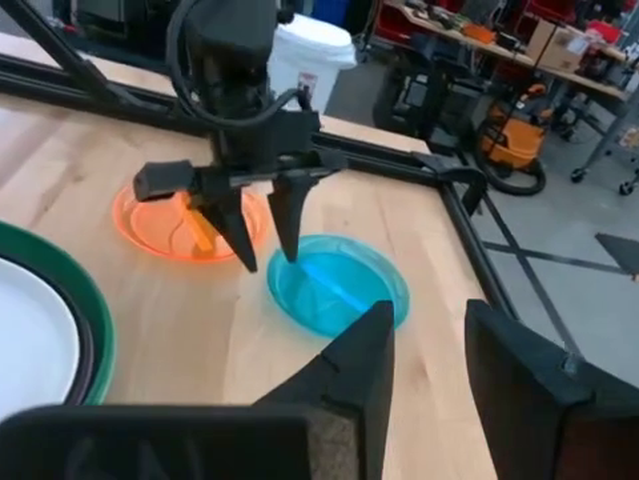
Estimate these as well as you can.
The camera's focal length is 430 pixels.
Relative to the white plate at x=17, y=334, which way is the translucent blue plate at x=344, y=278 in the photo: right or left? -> right
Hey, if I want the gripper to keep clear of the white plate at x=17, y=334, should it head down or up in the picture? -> up
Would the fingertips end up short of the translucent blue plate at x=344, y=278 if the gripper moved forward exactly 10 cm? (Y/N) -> Y
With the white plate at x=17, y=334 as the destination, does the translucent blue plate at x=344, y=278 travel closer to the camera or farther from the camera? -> closer
